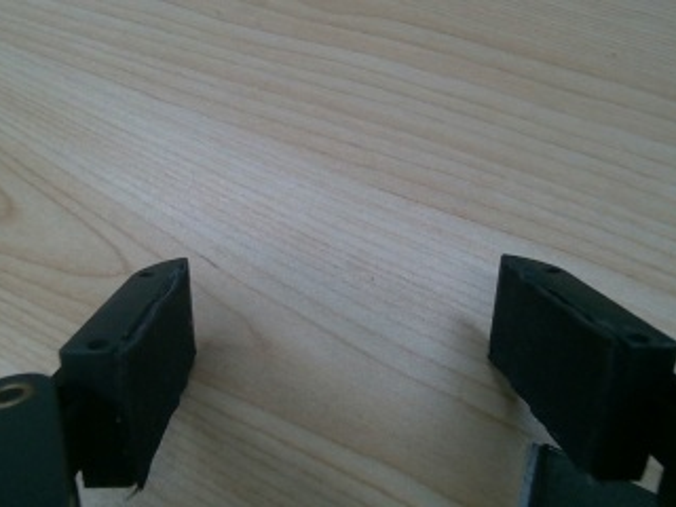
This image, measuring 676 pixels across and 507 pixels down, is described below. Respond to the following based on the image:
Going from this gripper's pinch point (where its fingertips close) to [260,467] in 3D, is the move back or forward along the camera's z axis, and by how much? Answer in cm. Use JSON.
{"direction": "back", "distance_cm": 1.9}

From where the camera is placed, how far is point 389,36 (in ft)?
0.543

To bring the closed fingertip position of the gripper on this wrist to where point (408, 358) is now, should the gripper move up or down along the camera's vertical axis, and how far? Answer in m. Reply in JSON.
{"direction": "down", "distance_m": 0.018}

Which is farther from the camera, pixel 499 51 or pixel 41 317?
pixel 499 51

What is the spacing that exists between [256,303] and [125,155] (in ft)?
0.207

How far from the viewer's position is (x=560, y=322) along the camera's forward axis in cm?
7.2

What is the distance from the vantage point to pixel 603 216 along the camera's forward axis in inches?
5.14

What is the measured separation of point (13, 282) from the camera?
0.359 ft

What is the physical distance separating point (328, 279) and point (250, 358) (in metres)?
0.027

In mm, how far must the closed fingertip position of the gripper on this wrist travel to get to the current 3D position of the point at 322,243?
13

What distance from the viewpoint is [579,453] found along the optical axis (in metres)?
0.069

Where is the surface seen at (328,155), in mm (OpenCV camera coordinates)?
(-3, -29, 136)

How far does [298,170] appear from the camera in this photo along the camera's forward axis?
133 millimetres

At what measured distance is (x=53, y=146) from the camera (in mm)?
132

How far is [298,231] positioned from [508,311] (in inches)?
2.27

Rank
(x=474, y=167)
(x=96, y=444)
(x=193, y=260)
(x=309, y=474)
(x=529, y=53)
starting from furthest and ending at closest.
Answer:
(x=529, y=53), (x=474, y=167), (x=193, y=260), (x=309, y=474), (x=96, y=444)

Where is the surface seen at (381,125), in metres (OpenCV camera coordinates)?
(0.013, -0.040, 0.143)

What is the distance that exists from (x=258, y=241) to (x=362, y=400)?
48mm

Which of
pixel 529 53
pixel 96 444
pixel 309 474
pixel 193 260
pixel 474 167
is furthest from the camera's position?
pixel 529 53

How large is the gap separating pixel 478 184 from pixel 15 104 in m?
0.146

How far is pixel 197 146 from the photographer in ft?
0.443

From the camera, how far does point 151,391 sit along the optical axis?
6.7 centimetres

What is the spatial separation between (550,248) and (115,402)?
0.109 meters

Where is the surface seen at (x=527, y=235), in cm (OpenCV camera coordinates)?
(5.0, -0.5, 12.6)

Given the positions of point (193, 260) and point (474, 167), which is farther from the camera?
point (474, 167)

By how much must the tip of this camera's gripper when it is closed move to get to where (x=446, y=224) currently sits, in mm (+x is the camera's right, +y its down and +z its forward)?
(28, -14, 13)

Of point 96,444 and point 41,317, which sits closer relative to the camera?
point 96,444
